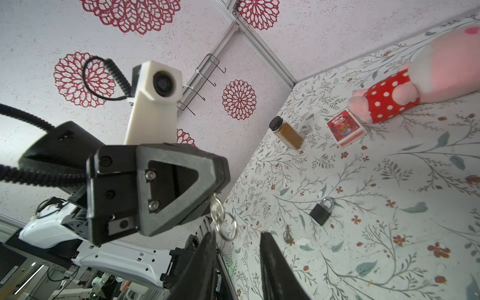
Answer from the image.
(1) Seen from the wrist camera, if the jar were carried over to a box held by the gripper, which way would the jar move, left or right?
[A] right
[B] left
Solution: B
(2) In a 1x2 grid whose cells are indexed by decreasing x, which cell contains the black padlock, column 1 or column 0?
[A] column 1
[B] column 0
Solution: B
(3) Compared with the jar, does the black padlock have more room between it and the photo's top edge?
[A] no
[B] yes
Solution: B
